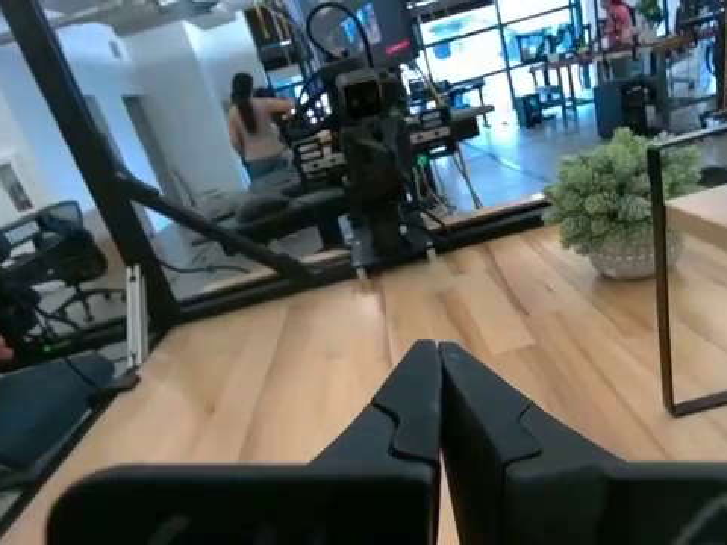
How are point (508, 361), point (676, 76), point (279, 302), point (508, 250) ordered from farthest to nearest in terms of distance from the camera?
1. point (676, 76)
2. point (279, 302)
3. point (508, 250)
4. point (508, 361)

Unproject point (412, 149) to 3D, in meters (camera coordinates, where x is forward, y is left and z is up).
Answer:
(0.571, -0.058, 0.144)

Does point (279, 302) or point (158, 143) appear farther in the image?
point (158, 143)

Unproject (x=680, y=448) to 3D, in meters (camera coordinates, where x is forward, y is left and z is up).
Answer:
(0.289, -0.196, -0.109)

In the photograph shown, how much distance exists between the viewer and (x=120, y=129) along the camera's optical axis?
421.7 centimetres

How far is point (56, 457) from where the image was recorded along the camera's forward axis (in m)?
0.51

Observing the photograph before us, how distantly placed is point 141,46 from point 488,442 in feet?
15.97

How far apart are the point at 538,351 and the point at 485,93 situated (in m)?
4.51

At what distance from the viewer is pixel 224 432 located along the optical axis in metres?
0.46

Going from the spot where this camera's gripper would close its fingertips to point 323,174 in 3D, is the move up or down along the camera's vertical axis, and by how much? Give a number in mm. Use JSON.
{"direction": "up", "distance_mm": 133}

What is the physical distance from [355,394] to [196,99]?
4416mm

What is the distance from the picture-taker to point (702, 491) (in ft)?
0.11

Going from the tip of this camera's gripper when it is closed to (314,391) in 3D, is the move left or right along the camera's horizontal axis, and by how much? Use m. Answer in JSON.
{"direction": "left", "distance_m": 0.064}

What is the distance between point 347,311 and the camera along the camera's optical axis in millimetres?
644

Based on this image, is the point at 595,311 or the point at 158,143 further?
the point at 158,143

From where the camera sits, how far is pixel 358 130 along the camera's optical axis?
0.54m

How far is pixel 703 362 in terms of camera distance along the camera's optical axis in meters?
0.35

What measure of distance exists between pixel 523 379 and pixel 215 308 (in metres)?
0.52

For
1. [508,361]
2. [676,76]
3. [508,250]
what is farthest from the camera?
[676,76]

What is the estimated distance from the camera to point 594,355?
401 millimetres

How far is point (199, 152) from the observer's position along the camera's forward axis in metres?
4.40

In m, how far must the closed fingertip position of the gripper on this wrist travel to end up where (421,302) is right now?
0.49

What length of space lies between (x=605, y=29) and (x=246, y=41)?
302.3cm

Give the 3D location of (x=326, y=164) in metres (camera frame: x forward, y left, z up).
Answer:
(0.564, 0.041, 0.123)

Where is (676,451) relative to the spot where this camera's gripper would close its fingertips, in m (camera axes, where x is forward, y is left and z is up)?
(0.179, -0.175, -0.091)

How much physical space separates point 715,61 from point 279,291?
4.35m

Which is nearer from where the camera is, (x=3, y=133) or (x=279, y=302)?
(x=279, y=302)
